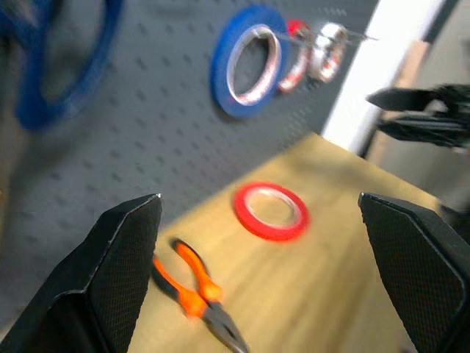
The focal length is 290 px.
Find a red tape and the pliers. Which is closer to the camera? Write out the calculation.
Red tape: at (269, 210), depth ~ 42.5 cm
Pliers: at (196, 296), depth ~ 28.8 cm
Compare the depths: 28.8 < 42.5
Answer: pliers
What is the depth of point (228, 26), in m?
0.260
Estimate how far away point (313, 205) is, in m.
0.455
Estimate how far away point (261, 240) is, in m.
0.378
